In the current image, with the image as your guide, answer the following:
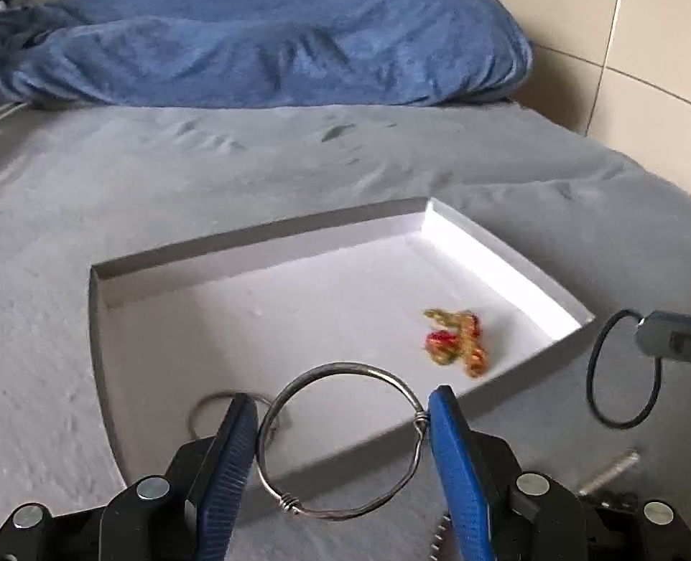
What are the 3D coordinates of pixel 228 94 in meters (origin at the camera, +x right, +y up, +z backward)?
(-0.241, 0.385, -0.833)

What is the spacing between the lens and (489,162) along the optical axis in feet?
2.070

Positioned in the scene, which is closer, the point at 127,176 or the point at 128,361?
the point at 128,361

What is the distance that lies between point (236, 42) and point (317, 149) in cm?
44.4

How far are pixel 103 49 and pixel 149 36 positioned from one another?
0.103 meters

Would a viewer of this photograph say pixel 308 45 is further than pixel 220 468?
Yes

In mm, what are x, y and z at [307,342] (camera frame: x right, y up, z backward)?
(-24, -39, -275)

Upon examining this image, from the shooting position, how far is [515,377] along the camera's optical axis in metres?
0.230

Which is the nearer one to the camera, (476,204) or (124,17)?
(476,204)

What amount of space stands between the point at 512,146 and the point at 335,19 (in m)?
0.544

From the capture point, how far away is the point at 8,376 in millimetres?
213

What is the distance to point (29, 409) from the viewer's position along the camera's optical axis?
200 millimetres

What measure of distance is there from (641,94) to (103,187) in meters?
1.530

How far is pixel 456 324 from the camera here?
0.295m

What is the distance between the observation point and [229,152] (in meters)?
0.544

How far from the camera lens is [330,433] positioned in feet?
0.722

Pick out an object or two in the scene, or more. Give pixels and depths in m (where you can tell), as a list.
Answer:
- silver wire bangle [338, 369]
- small silver ring [209, 412]
- blue blanket [274, 35]: 0.842 m
- shallow white tray [259, 243]: 0.323 m
- wardrobe [669, 35]: 0.963 m

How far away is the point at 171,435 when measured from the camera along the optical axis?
20.6cm
